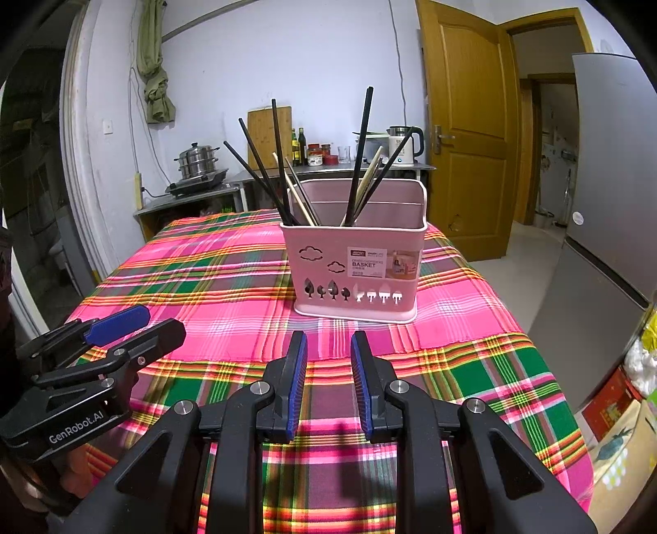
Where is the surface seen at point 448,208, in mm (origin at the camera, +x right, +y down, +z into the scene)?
(804, -440, 1487)

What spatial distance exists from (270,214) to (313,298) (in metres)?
0.44

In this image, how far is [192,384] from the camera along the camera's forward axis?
0.21m

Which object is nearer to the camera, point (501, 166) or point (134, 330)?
point (134, 330)

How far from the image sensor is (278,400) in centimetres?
7.4

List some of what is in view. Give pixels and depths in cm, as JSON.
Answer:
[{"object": "pink utensil basket", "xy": [357, 270], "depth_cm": 25.2}]

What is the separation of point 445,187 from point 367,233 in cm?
148.3

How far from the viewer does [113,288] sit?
38.0cm

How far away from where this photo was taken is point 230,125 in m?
1.45

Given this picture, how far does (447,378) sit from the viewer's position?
19.7cm

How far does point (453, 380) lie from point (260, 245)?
1.271 feet

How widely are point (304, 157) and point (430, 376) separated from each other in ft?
5.36

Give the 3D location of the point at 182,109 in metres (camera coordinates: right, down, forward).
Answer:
(-1.041, -1.205, 1.311)

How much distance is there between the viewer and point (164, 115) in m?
1.25

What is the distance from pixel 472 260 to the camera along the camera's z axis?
1.72 metres

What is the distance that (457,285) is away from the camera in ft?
0.99

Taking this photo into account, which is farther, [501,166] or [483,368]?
[501,166]
